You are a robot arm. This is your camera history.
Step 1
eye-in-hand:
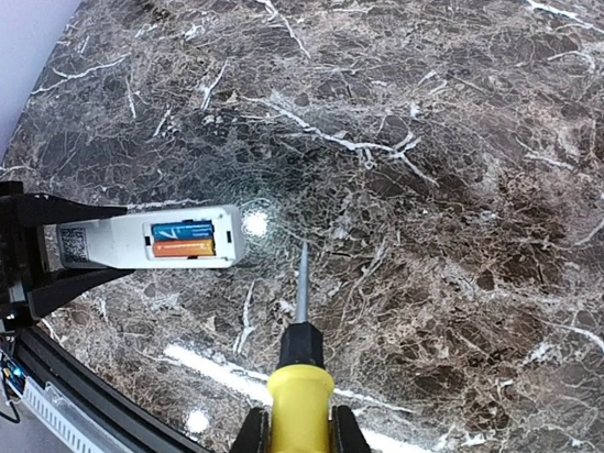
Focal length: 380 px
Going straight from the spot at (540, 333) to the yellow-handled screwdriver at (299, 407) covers 0.269 m.
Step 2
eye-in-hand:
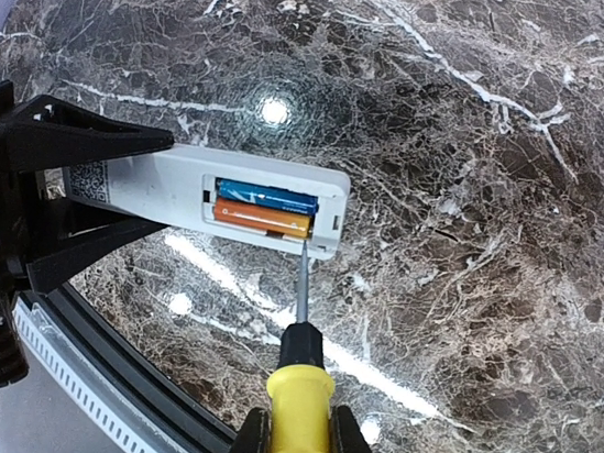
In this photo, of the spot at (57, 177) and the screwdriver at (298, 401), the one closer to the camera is the screwdriver at (298, 401).
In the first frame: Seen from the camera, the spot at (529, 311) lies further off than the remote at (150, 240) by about 0.042 m.
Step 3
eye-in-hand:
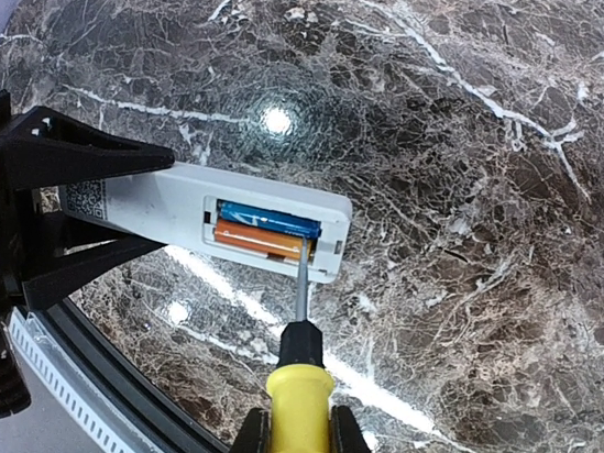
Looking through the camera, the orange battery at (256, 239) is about 0.159 m away.
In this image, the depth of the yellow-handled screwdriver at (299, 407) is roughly 0.083 m.
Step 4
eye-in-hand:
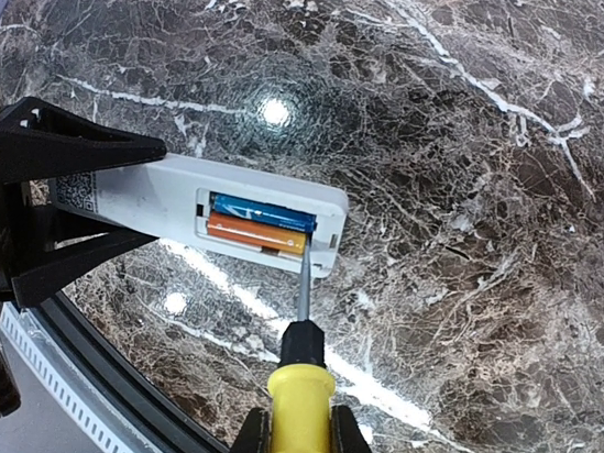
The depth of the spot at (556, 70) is 0.203 m.
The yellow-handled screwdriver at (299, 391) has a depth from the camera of 0.089 m.
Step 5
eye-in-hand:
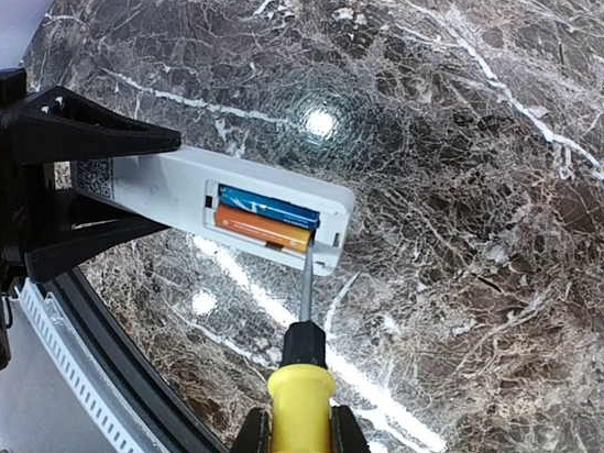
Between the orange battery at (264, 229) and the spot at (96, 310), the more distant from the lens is the spot at (96, 310).
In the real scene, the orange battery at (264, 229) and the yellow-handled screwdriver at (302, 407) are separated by 0.086 m, point to point.
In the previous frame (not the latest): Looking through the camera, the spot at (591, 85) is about 0.196 m away.
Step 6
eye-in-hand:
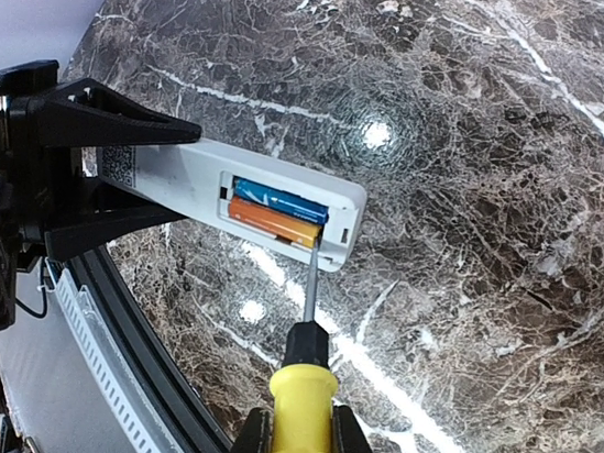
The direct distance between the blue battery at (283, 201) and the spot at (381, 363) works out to 0.122 m.
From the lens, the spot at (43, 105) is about 0.124 m away.
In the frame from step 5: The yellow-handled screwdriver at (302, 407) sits 0.085 m from the camera.
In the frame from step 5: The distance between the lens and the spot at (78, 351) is 0.337 m.
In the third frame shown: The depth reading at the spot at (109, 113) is 0.317 m.
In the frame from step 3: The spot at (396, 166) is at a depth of 0.243 m.
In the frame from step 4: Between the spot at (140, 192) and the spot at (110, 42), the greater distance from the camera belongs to the spot at (110, 42).
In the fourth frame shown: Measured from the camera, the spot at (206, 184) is 0.148 m away.
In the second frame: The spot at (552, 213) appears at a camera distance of 0.219 m.
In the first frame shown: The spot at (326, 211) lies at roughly 0.341 m from the camera.
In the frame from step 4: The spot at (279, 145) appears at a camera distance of 0.258 m.
